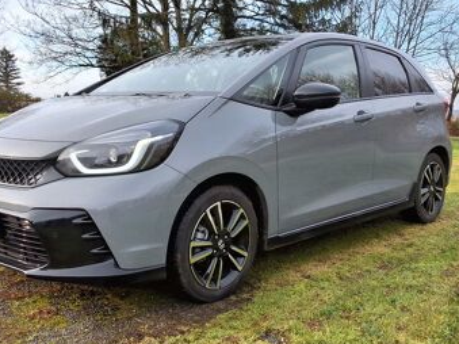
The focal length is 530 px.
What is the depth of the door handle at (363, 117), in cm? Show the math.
Endpoints: (353, 117), (373, 117)
True span ≈ 13.5 cm
Span in pixels = 373 − 353 = 20 px
Depth = focal length × true span ÷ span in pixels = 530 × 13.5 ÷ 20 = 357.8 cm
